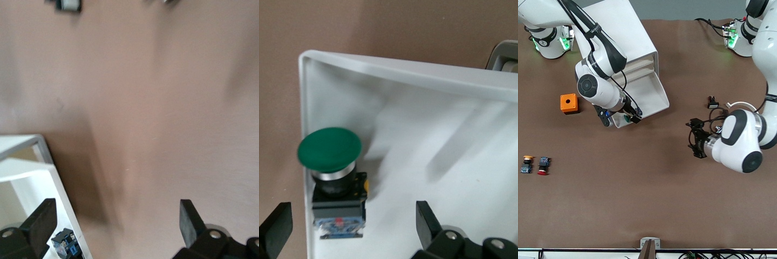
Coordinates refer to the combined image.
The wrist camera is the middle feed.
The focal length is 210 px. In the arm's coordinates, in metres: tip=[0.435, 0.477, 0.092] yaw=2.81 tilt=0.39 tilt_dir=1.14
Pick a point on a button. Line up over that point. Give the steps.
Button: pixel (329, 152)
Going straight down, the gripper lands at: (353, 205)
Error right in the picture ≈ -0.010 m
Error up in the picture ≈ 0.060 m
Picture right, in the arm's axes = (cos(yaw), sin(yaw)) = (cos(2.81), sin(2.81)) = (-0.946, 0.326)
Picture up, in the arm's axes = (-sin(yaw), cos(yaw)) = (-0.326, -0.946)
Move = error right × picture right + error up × picture up = -0.010 × (-0.946, 0.326) + 0.060 × (-0.326, -0.946) = (-0.010, -0.060) m
New position = tip + move = (0.435, 0.477) + (-0.010, -0.060) = (0.425, 0.417) m
Distance to move = √((-0.010)² + (-0.060)²) = 0.061 m
Lined up before the move (within 0.02 m)? 0.061 ≥ 0.02, so no
